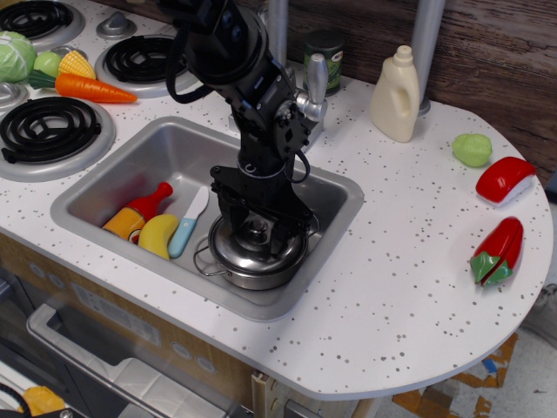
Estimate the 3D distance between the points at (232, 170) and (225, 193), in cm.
2.2
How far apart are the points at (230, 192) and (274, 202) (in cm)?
4.7
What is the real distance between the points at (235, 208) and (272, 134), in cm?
11.8
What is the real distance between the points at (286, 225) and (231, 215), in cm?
6.1
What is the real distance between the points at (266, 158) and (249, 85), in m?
0.085
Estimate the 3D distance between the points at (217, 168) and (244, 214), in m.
0.067
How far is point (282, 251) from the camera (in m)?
0.498
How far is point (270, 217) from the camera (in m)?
0.481
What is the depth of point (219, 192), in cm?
48.4
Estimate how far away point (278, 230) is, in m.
0.470
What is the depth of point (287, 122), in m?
0.381
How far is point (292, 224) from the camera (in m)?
0.467
